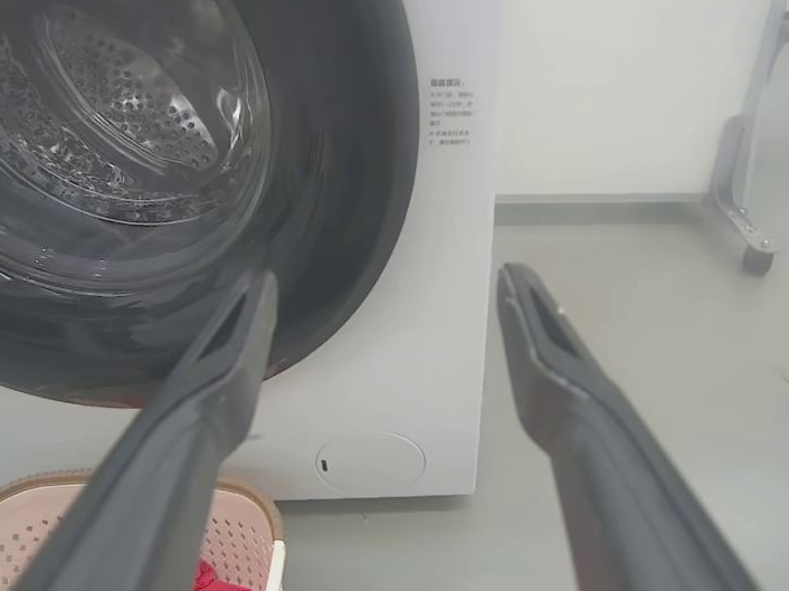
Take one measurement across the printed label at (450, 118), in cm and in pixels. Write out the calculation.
Actual span ≈ 4.4 cm
Edge pixels: (450, 78), (450, 145)
Span in the image = 145 - 78 = 67 px
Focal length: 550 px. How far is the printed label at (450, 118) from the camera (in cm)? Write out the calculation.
Distance from the camera = focal length × actual span / span in the image = 550 × 4.4 / 67 = 36.1 cm
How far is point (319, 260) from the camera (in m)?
0.381
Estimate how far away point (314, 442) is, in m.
0.522
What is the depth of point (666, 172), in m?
1.000
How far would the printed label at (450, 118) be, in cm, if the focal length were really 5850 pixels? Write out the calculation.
Distance from the camera = focal length × actual span / span in the image = 5850 × 4.4 / 67 = 384.2 cm
